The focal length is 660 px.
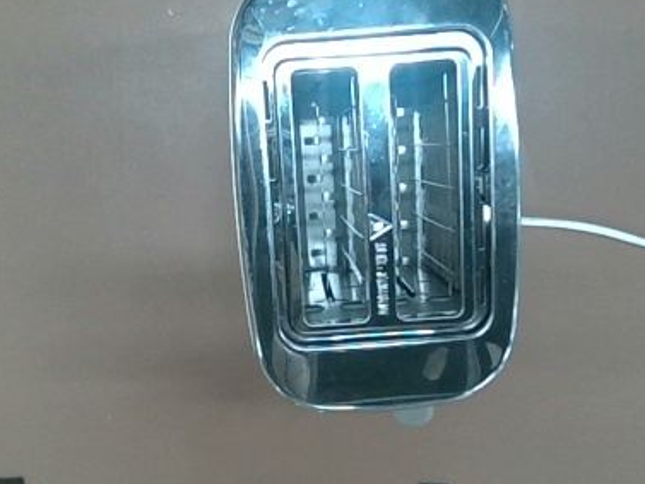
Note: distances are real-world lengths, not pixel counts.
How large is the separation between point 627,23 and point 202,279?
39.6 cm

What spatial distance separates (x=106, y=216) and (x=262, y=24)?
0.256m

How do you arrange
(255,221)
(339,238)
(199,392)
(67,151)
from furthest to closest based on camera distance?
(199,392)
(67,151)
(339,238)
(255,221)

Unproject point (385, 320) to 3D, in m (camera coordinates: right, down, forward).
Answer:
(0.035, 0.044, 0.374)

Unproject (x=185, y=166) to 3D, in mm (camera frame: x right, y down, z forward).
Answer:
(-112, -61, 535)

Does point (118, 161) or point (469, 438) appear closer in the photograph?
point (118, 161)

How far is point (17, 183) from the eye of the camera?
1.731 ft

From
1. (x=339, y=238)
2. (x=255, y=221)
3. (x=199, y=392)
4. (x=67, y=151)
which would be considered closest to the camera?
(x=255, y=221)

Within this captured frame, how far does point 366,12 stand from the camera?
0.348m

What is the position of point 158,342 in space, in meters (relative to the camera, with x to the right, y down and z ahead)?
(-0.140, 0.086, 0.553)

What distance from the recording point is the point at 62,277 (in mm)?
540

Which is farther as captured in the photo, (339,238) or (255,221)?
(339,238)

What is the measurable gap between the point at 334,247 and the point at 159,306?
0.565 feet

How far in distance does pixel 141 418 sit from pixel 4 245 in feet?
0.615

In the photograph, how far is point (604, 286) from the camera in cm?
57.0

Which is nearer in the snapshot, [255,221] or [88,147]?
[255,221]

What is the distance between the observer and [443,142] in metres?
0.401

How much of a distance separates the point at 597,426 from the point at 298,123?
0.396 metres

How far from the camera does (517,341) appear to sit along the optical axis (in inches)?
22.54

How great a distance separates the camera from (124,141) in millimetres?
529

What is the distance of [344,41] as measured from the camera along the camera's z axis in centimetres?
35.0

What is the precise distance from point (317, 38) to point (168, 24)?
21.8 centimetres

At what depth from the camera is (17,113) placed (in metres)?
0.520
